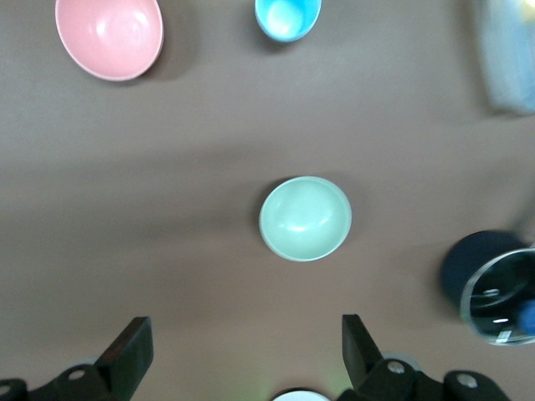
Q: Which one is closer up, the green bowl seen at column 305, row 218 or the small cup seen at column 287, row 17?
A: That would be the small cup.
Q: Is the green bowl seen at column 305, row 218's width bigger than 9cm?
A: yes
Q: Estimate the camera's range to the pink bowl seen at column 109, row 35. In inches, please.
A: Maybe 17.7in.
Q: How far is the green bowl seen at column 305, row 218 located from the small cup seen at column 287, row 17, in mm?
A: I get 301mm.
